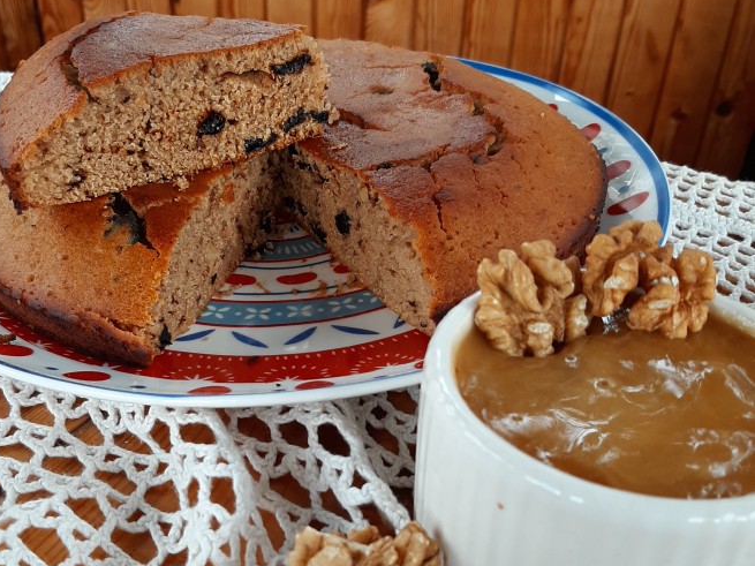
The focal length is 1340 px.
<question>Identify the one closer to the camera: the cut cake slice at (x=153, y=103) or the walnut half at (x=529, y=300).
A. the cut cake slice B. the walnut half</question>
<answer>B</answer>
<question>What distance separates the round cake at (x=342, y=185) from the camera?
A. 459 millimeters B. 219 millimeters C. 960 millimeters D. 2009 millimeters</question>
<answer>A</answer>
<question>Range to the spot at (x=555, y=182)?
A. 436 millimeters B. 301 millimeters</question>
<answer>A</answer>
